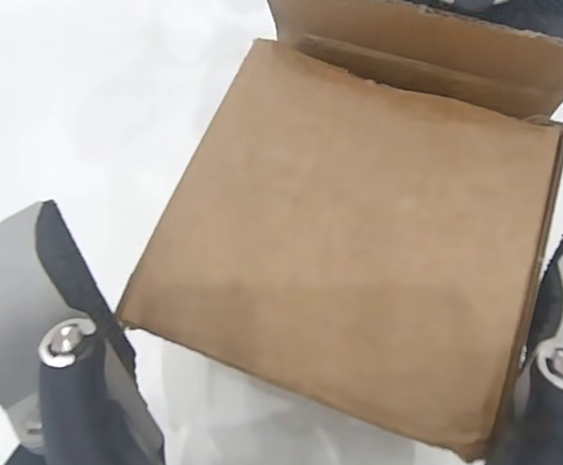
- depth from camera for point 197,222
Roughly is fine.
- 11 cm
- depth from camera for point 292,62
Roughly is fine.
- 12 cm
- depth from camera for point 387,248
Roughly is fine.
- 10 cm
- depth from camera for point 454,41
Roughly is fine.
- 10 cm
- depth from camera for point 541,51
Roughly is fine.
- 9 cm
